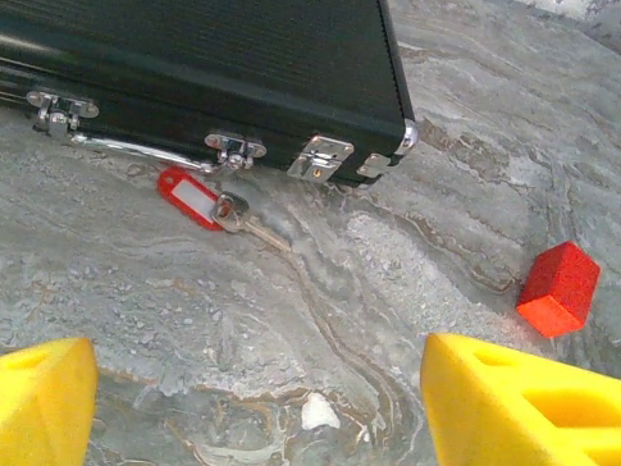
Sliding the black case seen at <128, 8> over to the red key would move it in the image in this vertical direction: down.
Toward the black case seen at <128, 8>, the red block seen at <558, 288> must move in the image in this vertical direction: up.
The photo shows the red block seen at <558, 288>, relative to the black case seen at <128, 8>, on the right.
